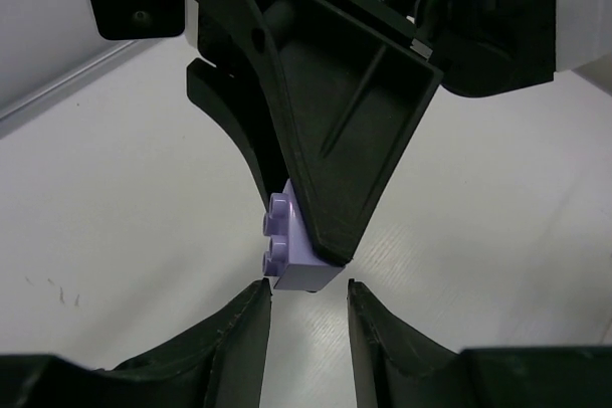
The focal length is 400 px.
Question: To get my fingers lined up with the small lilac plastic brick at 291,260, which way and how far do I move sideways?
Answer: 4 mm left.

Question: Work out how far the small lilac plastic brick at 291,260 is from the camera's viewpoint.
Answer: 125 mm.

